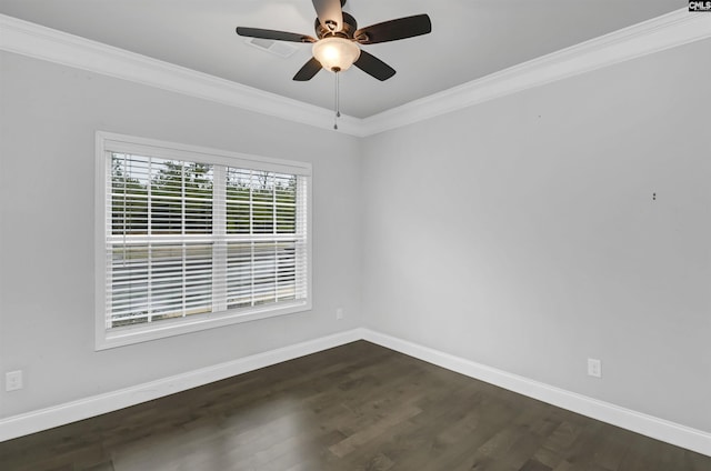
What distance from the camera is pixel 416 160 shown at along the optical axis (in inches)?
157

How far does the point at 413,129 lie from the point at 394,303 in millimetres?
2046

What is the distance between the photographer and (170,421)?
2.64m

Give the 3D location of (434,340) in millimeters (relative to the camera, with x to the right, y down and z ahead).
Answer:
(860, 1136, 3826)

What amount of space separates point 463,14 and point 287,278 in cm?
293

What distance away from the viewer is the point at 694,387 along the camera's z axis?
91.2 inches

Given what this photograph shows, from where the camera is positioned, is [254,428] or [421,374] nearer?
[254,428]

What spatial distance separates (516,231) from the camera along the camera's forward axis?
318cm

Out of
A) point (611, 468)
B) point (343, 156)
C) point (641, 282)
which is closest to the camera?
point (611, 468)

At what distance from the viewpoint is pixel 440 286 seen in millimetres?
3770

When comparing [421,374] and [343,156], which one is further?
[343,156]

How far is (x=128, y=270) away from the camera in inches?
114

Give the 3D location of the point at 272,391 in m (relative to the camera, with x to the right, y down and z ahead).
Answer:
(-0.73, 1.38, 3.13)

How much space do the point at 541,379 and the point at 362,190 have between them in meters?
2.85

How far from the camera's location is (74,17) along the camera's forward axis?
7.73 feet

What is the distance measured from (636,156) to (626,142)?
0.12 meters

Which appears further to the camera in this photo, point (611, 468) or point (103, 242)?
point (103, 242)

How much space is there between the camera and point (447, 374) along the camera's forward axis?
3.51m

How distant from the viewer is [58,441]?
7.80ft

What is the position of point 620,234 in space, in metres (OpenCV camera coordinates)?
(1.95, 0.00, 2.61)

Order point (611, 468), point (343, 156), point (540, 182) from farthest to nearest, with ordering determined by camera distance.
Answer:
1. point (343, 156)
2. point (540, 182)
3. point (611, 468)

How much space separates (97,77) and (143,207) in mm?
1044

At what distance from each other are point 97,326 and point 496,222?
346cm
